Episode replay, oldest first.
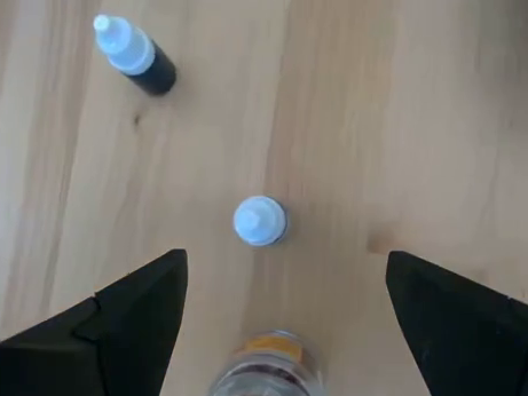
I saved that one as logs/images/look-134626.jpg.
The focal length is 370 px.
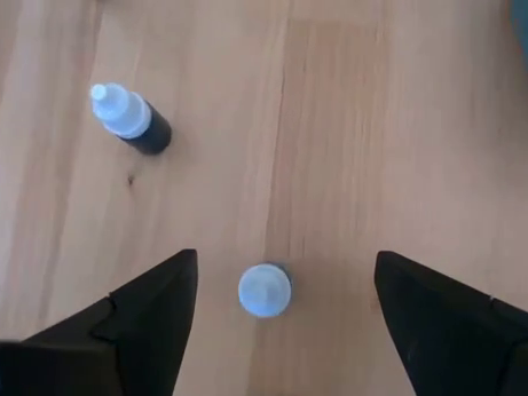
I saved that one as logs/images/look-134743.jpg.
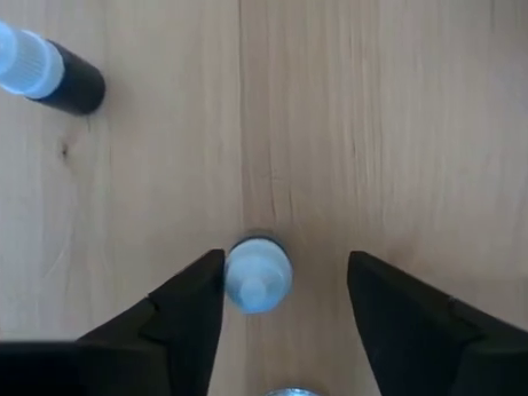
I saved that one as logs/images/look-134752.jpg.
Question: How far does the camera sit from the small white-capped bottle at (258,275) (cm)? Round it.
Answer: 9cm

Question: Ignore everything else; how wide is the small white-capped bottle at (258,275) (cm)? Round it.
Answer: 2cm

